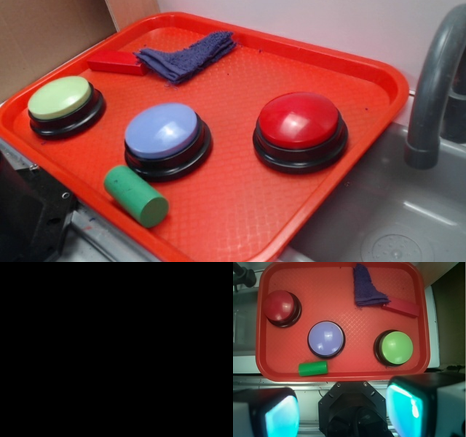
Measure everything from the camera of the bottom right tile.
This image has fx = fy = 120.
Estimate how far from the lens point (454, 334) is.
24.8 cm.
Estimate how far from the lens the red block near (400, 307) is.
27.9 cm.
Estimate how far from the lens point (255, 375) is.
27.5 cm.
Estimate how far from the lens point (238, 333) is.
27.7 cm.
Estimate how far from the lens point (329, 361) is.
27.9 cm.
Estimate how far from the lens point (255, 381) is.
27.2 cm.
